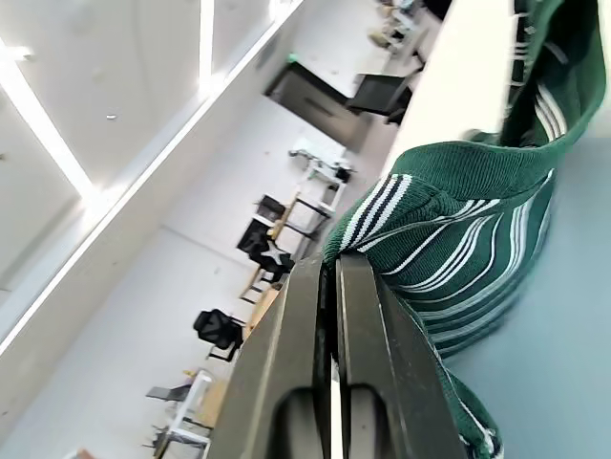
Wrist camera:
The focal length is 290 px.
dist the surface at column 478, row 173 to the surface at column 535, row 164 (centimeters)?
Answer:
About 3.3 cm
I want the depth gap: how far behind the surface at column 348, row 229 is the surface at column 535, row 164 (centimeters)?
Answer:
About 2.4 cm
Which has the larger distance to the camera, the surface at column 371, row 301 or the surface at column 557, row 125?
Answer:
The surface at column 557, row 125
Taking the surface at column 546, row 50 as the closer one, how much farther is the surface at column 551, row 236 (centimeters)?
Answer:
About 4.0 cm
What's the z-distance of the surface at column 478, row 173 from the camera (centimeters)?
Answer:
About 9.8 cm
